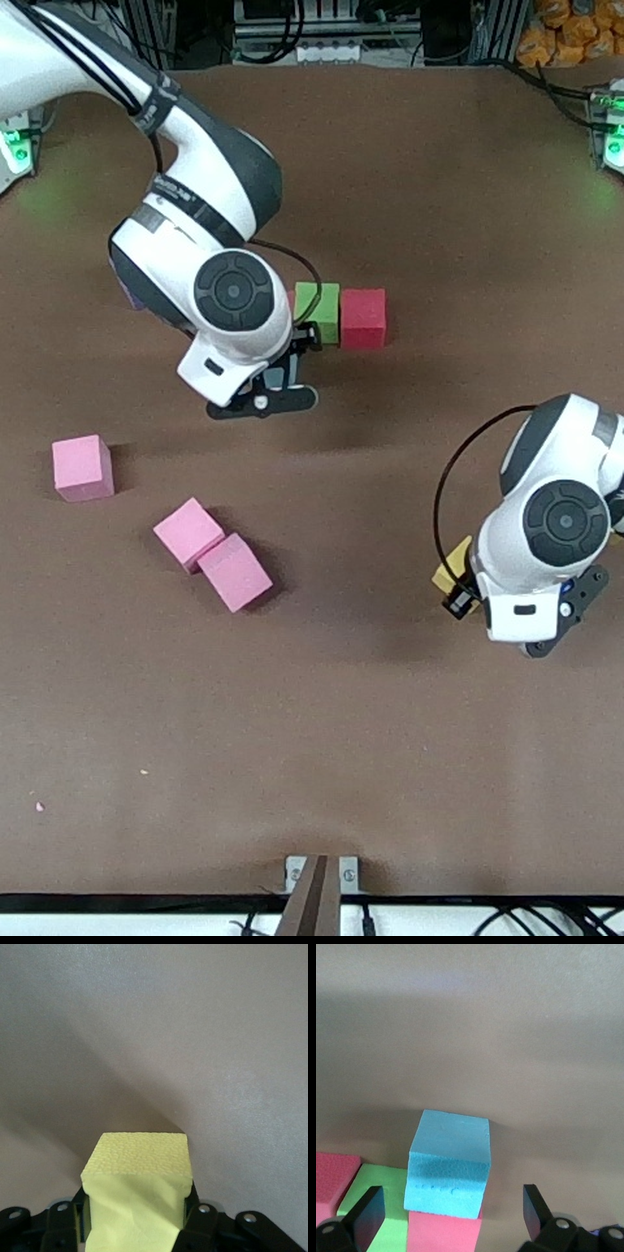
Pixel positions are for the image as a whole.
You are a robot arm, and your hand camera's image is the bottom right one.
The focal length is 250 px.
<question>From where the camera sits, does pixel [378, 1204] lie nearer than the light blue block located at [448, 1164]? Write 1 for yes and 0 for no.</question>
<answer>1</answer>
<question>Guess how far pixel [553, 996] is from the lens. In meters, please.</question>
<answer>0.179 m</answer>
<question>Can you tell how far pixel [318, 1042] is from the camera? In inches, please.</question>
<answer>7.9 in</answer>
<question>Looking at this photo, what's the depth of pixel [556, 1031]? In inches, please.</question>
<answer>7.5 in</answer>
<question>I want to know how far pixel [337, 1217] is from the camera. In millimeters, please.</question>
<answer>133 mm</answer>
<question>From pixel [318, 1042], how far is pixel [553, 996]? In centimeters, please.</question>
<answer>18.7 cm</answer>
